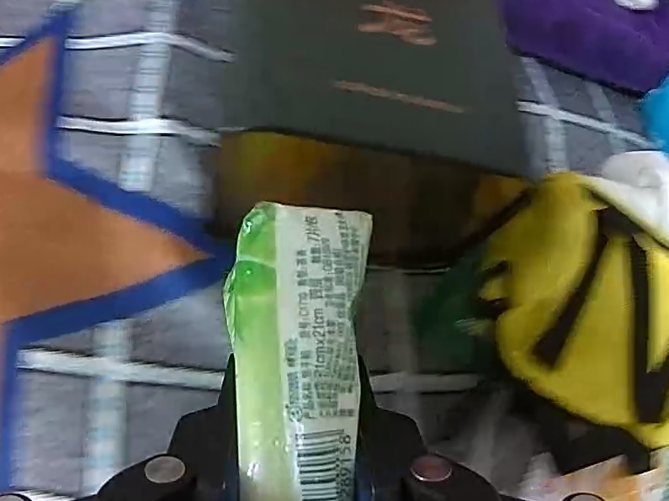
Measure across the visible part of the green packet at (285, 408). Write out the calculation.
Actual span ~ 2.0 cm
Opposite edges: (236, 407), (357, 410)
Apparent span = sqrt((357 - 236)**2 + (410 - 407)**2) = 121 px
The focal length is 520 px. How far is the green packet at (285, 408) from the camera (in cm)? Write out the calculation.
Depth = focal length * actual span / apparent span = 520 * 2.0 / 121 = 8.6 cm
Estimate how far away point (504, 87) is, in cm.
12.0
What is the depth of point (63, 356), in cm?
12.9
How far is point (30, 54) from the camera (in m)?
0.165
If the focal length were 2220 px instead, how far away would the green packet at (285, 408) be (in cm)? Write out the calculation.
Depth = focal length * actual span / apparent span = 2220 * 2.0 / 121 = 36.7 cm
